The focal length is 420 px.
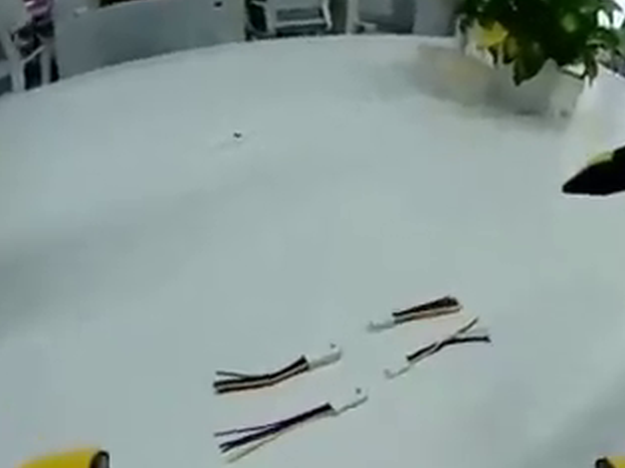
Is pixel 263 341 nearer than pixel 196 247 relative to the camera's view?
Yes

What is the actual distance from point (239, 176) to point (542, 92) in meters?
0.59

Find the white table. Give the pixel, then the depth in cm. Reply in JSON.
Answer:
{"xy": [166, 210], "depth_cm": 42.6}

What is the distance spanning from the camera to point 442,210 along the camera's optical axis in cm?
44.1

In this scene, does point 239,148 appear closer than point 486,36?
Yes

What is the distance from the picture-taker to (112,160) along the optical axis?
517 millimetres

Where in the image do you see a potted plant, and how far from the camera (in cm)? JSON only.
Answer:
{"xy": [534, 20], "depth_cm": 61.0}

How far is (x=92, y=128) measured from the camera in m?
0.61

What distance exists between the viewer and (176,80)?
2.566ft

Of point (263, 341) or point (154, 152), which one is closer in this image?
point (263, 341)

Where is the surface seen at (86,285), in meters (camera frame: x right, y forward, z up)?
(-0.204, 0.336, -0.042)

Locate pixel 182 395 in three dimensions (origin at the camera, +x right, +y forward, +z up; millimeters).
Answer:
(-91, 260, -106)

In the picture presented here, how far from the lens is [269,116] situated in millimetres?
626

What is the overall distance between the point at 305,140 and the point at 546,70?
48.1 cm

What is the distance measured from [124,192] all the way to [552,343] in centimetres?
46.5

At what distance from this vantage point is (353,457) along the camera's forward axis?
0.751 feet

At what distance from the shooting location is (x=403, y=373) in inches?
10.97

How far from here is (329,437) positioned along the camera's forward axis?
240 mm

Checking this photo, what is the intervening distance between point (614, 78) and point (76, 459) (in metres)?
1.96
